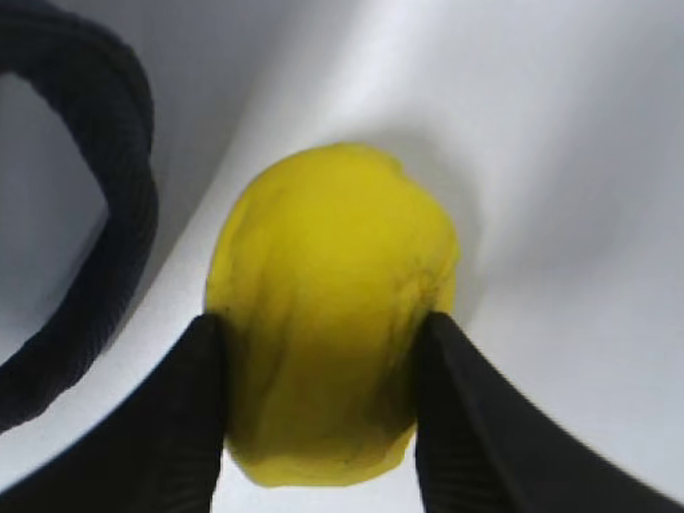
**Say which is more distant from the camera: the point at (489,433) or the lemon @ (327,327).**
the lemon @ (327,327)

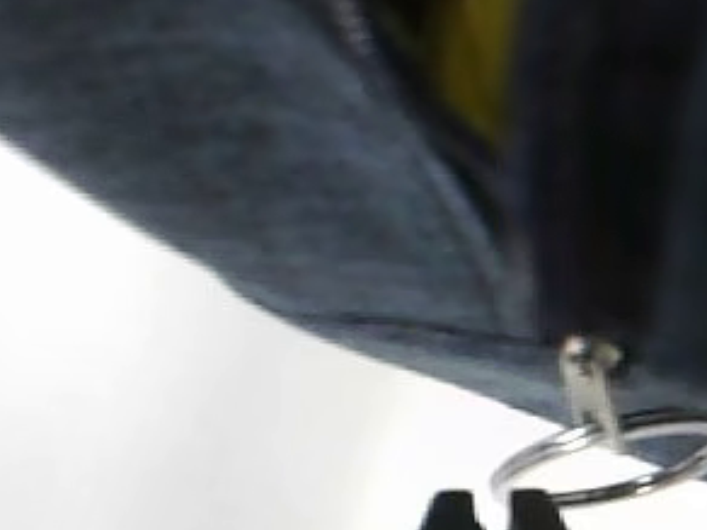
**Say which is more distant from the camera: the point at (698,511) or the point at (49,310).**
the point at (49,310)

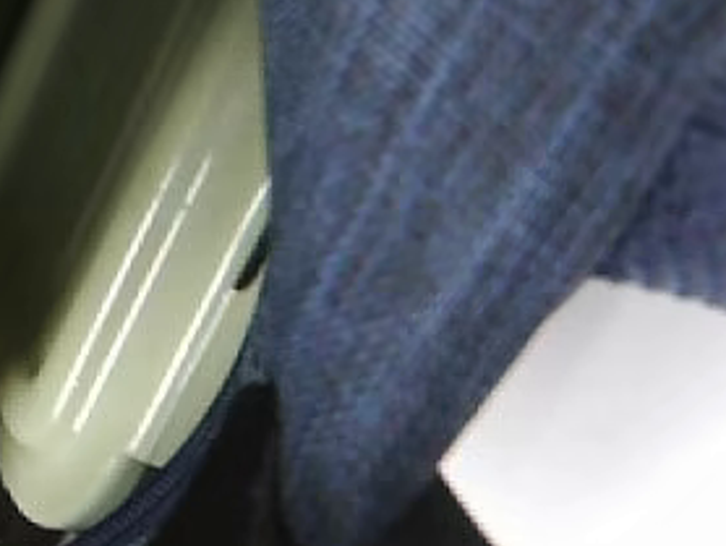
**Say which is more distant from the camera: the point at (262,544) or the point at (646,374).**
the point at (646,374)

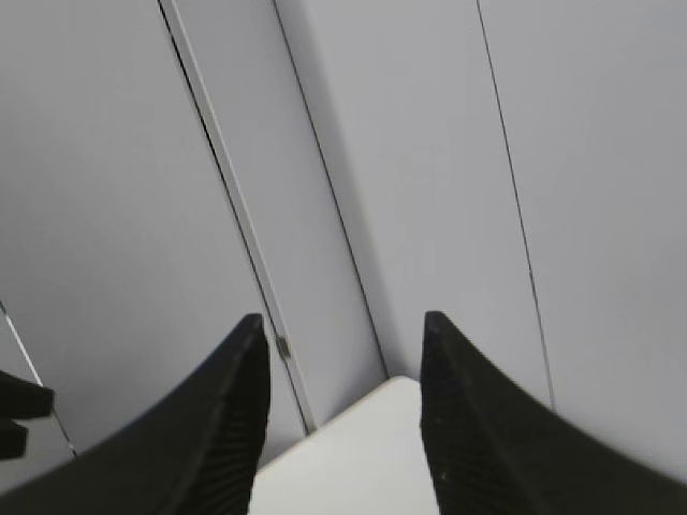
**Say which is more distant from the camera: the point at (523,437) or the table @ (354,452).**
the table @ (354,452)

